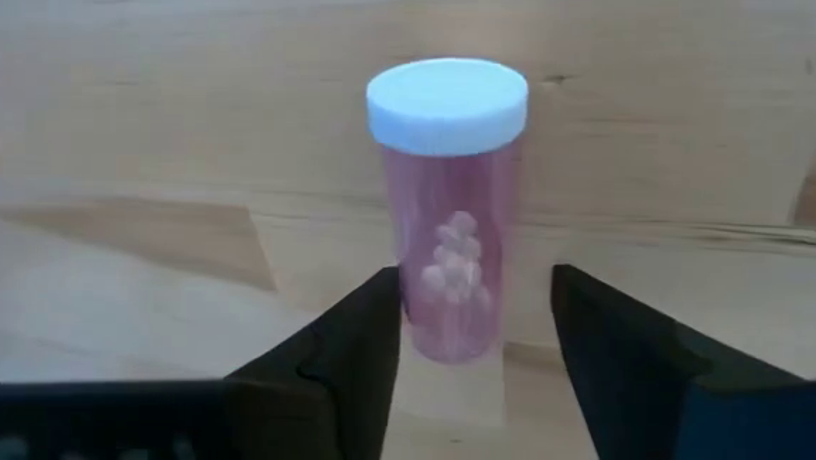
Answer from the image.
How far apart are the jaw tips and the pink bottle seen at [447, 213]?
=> Around 3 centimetres
